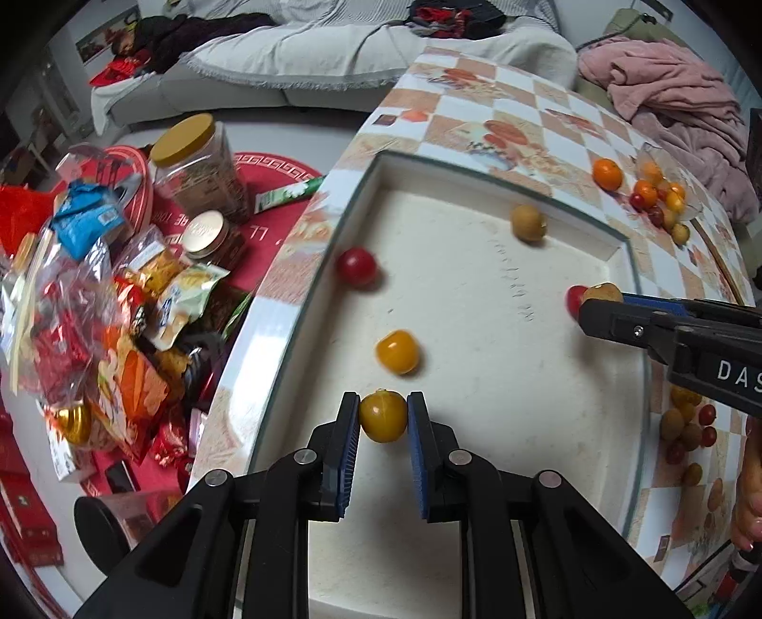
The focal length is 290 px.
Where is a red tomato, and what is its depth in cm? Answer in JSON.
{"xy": [356, 266], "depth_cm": 16.0}
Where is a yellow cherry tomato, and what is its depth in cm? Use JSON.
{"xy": [382, 415], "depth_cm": 11.0}
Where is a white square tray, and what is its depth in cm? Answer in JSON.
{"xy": [614, 243], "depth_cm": 17.5}
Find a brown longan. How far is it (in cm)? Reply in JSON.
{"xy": [601, 292], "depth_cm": 12.5}
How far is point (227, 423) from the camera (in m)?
0.150
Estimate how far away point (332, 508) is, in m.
0.066
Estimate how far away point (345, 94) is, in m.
0.790
